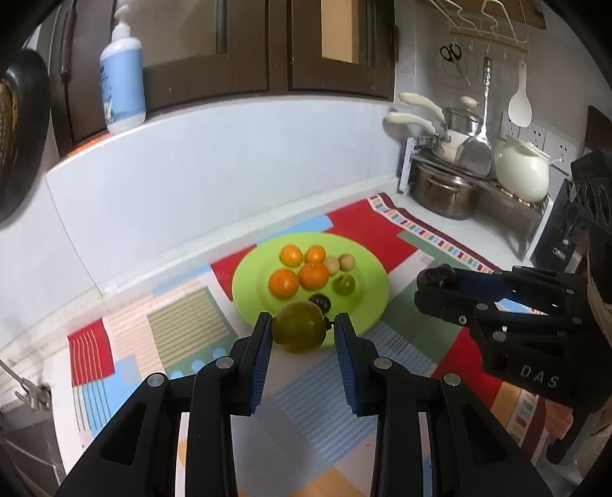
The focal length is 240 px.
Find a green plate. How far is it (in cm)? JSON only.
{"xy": [367, 306], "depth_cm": 29.0}
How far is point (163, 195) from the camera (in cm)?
26.6
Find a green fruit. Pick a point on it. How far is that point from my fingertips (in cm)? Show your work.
Where the fingertips would meet: at (302, 320), depth ≈ 13.1 cm
Green fruit: at (299, 332), depth ≈ 10.5 cm
Ahead = object depth - fingertip depth = 10.5 - 13.1 = -2.6 cm
Right of the fingertips ≈ -0.1 cm
Down from the fingertips ≈ -0.1 cm
Total distance = sqrt(ahead^2 + right^2 + down^2) = sqrt((-2.6)^2 + (-0.1)^2 + (-0.1)^2) = 2.6 cm
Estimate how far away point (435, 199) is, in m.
0.497
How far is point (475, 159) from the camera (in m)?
0.393
